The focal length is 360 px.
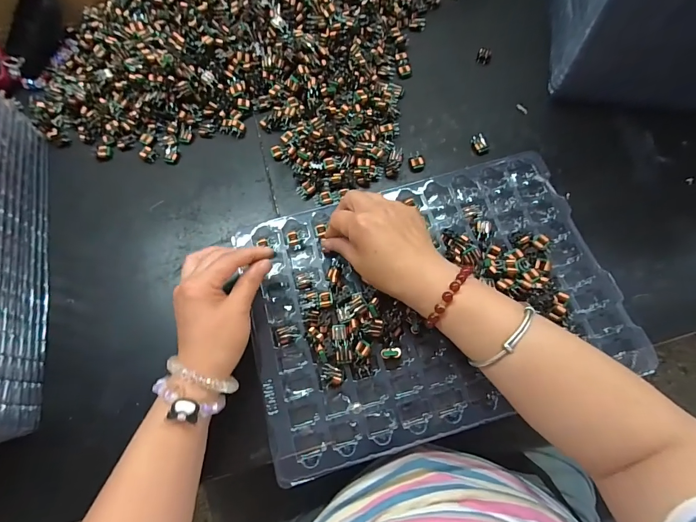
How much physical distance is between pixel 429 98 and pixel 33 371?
19.96 inches

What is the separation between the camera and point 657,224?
44.5 cm

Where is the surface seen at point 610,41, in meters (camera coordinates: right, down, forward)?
(0.263, -0.220, 0.362)

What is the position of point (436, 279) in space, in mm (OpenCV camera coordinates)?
(69, 15, 281)

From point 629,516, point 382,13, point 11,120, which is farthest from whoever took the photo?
point 382,13

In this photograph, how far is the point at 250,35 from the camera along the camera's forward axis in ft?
1.378

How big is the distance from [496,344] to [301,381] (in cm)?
17.4

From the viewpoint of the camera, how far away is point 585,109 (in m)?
0.421

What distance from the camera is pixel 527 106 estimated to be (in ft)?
1.406

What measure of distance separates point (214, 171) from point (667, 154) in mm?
514

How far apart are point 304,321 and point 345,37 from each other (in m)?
0.338

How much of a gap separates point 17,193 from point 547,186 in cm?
55.5

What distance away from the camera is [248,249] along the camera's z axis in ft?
1.037

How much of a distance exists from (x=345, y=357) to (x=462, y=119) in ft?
1.016

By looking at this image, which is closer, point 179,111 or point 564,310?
point 564,310

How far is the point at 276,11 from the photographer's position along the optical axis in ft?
1.385

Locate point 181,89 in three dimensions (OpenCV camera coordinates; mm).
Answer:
(-192, -199, 418)

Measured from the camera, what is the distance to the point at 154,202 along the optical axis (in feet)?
1.336

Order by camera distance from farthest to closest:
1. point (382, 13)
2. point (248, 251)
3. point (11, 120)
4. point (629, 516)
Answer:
point (382, 13) → point (11, 120) → point (248, 251) → point (629, 516)

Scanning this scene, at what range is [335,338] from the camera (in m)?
0.324

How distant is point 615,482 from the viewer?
0.234 meters

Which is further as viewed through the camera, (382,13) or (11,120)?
(382,13)

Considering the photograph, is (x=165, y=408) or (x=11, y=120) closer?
(x=165, y=408)
